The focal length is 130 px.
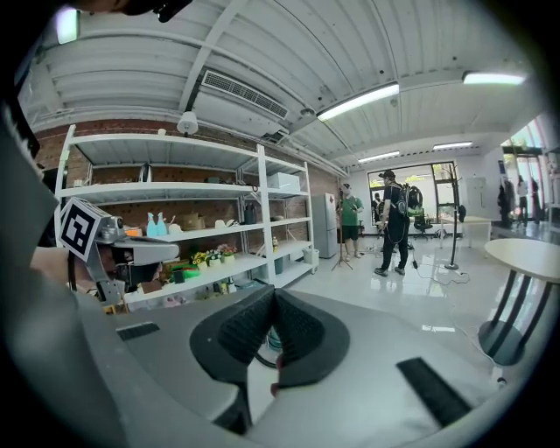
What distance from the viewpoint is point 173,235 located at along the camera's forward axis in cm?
90.3

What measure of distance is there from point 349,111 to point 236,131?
6.786 feet

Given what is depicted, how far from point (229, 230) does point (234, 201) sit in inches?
34.26

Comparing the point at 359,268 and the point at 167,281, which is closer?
the point at 167,281

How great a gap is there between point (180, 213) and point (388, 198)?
288.7cm

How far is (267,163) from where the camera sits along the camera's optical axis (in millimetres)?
1788

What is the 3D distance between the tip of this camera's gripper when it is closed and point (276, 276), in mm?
1989

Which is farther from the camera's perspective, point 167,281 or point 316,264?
point 316,264

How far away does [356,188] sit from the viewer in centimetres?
480.8

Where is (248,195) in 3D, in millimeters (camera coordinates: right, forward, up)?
(-387, 1976, 426)

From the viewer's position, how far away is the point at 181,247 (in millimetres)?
1463

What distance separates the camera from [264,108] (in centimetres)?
147.2

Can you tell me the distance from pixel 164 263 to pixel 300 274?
6.039 ft

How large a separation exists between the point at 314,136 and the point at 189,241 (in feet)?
10.888

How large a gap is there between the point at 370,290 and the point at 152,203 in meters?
3.007

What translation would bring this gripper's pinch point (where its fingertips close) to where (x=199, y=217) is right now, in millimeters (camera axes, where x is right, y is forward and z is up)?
(-777, 1186, 116)

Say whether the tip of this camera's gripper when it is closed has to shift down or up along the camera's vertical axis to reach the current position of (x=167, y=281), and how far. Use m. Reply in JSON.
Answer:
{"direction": "down", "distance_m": 0.450}

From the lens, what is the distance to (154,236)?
0.847 m

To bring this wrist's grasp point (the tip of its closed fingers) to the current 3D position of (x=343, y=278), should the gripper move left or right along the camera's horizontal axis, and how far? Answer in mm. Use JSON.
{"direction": "right", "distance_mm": 1141}

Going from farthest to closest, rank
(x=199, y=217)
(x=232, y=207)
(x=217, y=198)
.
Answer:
(x=232, y=207) > (x=217, y=198) > (x=199, y=217)

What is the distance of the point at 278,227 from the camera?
260.9 cm

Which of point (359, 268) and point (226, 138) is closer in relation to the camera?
point (226, 138)

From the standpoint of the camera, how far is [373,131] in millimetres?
2316

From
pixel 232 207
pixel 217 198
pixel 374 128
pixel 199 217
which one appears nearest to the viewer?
pixel 199 217

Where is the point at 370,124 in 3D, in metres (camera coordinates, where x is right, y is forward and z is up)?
(2.072, 2.080, 2.128)

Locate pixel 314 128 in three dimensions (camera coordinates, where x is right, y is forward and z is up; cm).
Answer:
(86.1, 240.8, 203.7)

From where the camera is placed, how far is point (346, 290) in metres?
1.602
